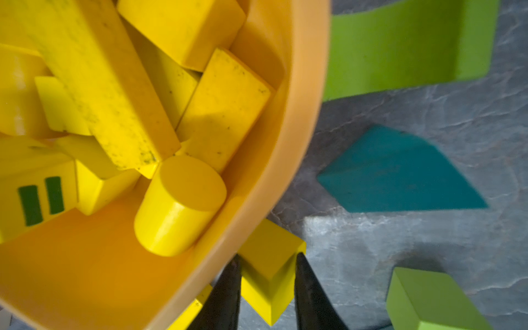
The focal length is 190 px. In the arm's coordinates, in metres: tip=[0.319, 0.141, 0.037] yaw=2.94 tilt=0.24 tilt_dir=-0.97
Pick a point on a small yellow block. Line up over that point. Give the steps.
Small yellow block: at (266, 277)
Going straight down, the gripper lands at: (266, 266)
Error right in the picture ~ 0.002 m
Error up in the picture ~ 0.005 m (measured parallel to the ground, though from here the point appears below the landing spot)
Picture right, in the arm's axes = (cos(yaw), sin(yaw)) = (cos(2.94), sin(2.94)) = (-0.980, 0.200)
Picture up, in the arm's axes = (-sin(yaw), cos(yaw)) = (-0.200, -0.980)
Move = error right * picture right + error up * picture up = 0.002 * (-0.980, 0.200) + 0.005 * (-0.200, -0.980) = (-0.003, -0.004) m
Goal = tip + move = (0.319, 0.141) + (-0.003, -0.004) = (0.316, 0.137) m
Distance to move = sqrt((-0.003)**2 + (-0.004)**2) = 0.005 m
Lined up before the move (within 0.02 m)? 0.005 < 0.02, so yes
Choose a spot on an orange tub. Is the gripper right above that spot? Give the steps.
Orange tub: at (285, 159)
Going straight down, the gripper lands at: (266, 266)
Error right in the picture ~ 0.011 m
Error up in the picture ~ 0.066 m
Picture right, in the arm's axes = (cos(yaw), sin(yaw)) = (cos(2.94), sin(2.94)) = (-0.980, 0.200)
Picture up, in the arm's axes = (-sin(yaw), cos(yaw)) = (-0.200, -0.980)
Move = error right * picture right + error up * picture up = 0.011 * (-0.980, 0.200) + 0.066 * (-0.200, -0.980) = (-0.024, -0.062) m
Goal = tip + move = (0.319, 0.141) + (-0.024, -0.062) = (0.295, 0.079) m
Distance to move = sqrt((-0.024)**2 + (-0.062)**2) = 0.066 m
Lined up (within 0.02 m)? 0.066 >= 0.02, so no
